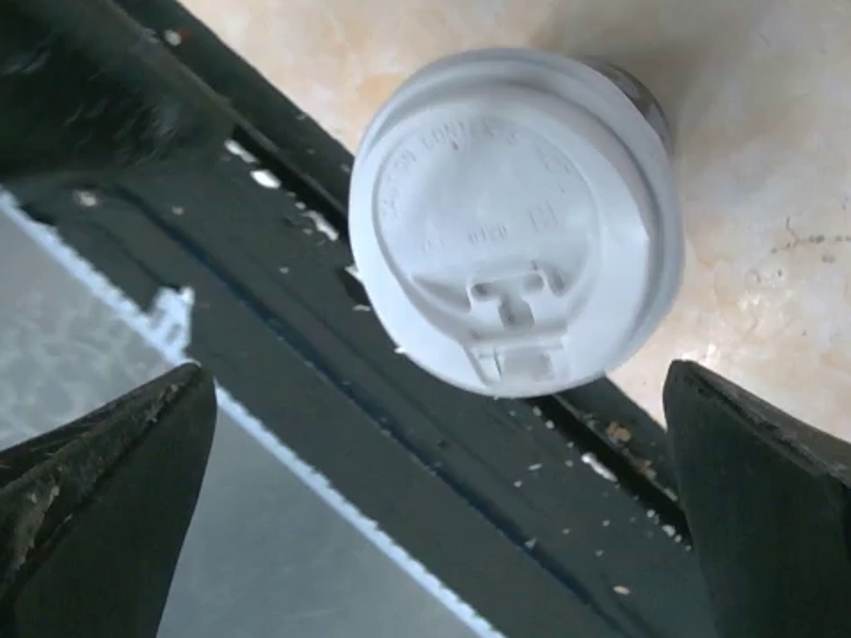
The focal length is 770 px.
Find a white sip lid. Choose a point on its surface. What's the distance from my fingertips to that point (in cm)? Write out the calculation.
Where the fingertips would meet: pixel (438, 380), depth ≈ 14.9 cm
White sip lid: pixel (512, 198), depth ≈ 18.3 cm
Forward = object depth − fingertip depth = 18.3 − 14.9 = 3.4 cm
Right of the fingertips ≈ 1.7 cm
Down from the fingertips ≈ -3.8 cm
Total distance = √(forward² + right² + down²) = √(3.4² + 1.7² + (-3.8)²) = 5.4 cm
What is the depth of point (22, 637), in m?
0.081
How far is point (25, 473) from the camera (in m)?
0.088
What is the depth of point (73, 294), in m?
0.399
